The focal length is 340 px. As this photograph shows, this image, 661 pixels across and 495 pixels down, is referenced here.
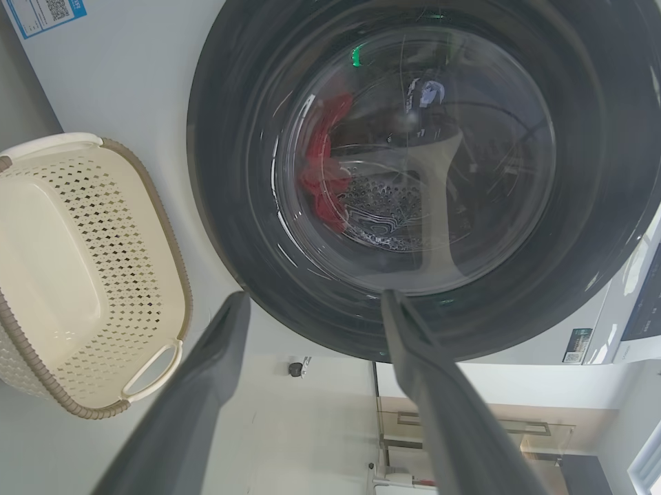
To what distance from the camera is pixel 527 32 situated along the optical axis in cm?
33.3

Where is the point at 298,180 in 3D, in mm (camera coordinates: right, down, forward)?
(-43, -88, 445)

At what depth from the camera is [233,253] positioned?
0.44m

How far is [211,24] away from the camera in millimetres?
354

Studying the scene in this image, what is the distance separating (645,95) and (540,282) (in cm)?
20.6

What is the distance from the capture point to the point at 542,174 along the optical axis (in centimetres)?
38.5

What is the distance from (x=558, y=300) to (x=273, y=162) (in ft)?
1.24

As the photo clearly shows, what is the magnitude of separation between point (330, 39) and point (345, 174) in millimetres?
158

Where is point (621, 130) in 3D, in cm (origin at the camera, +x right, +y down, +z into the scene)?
(27.6, -11.2, 33.0)

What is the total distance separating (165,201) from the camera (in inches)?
18.20

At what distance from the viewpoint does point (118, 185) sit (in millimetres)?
426

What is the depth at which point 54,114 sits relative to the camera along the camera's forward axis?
40.9 cm

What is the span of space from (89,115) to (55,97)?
0.05 m

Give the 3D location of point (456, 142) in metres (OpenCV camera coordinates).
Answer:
(0.151, -0.126, 0.417)

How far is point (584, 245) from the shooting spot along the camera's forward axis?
37.5 centimetres

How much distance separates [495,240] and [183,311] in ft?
1.40

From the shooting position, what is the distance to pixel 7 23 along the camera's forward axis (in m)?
0.35

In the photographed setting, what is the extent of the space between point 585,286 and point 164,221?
52.6 centimetres
